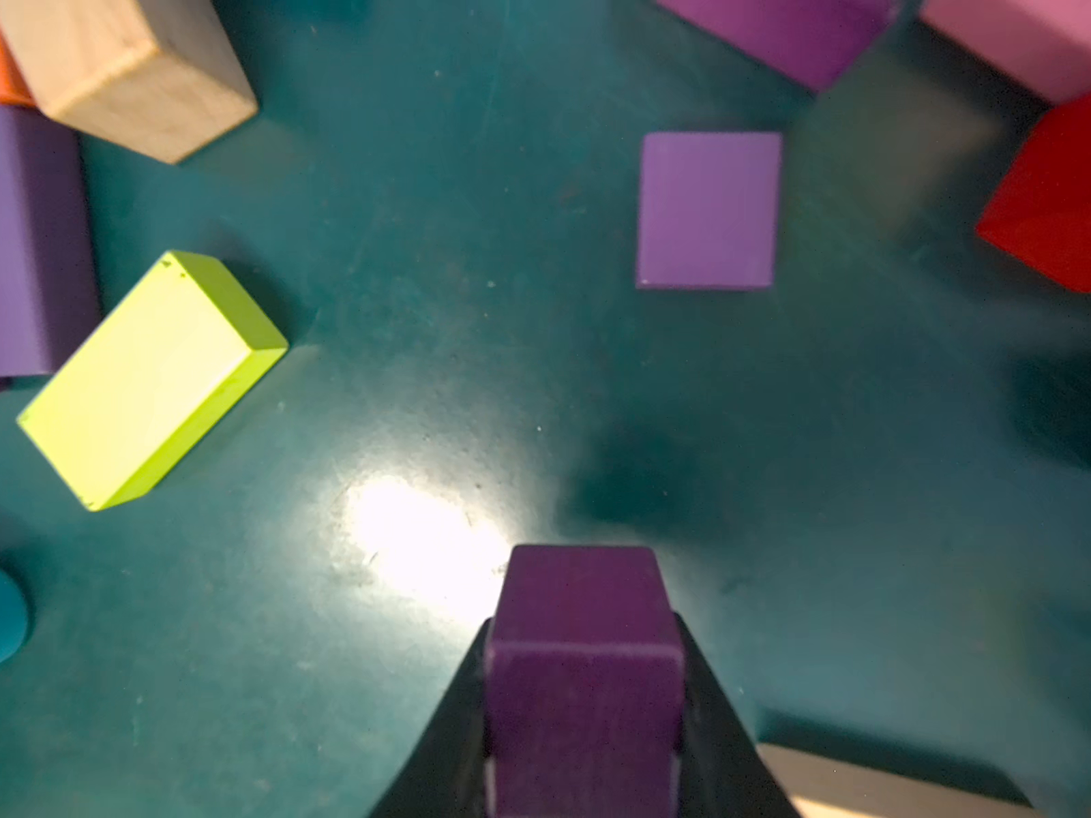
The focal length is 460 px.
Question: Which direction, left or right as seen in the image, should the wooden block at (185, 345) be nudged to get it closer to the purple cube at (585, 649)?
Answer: right

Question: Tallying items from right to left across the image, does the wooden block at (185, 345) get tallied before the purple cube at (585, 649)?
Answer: no

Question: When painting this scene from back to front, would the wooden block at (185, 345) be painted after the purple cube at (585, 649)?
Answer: no

